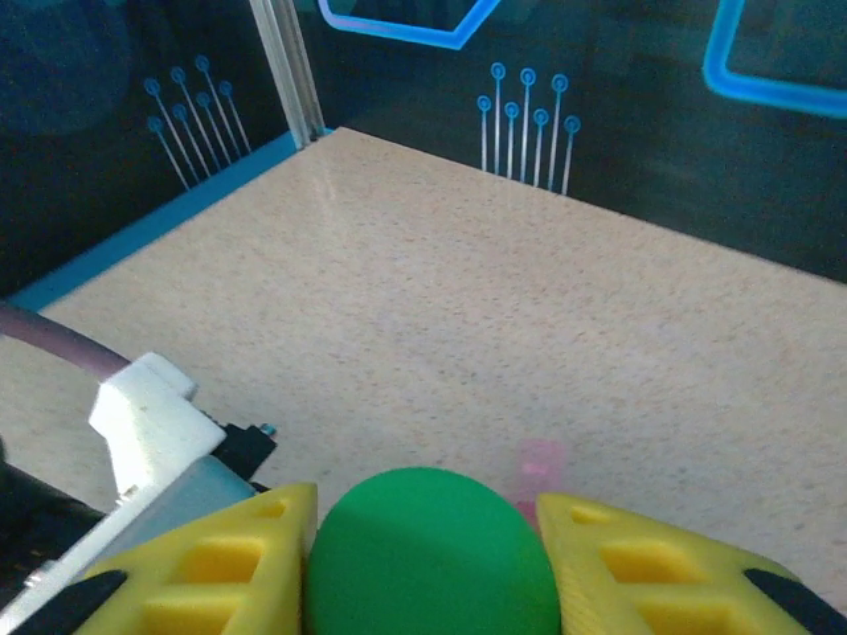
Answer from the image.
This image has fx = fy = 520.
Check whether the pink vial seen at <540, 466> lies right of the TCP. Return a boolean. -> True
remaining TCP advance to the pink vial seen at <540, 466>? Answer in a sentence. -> Looking down the gripper's axis, the fingertips are behind the pink vial seen at <540, 466> by 221 mm.
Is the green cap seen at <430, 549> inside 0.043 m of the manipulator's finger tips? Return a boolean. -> True
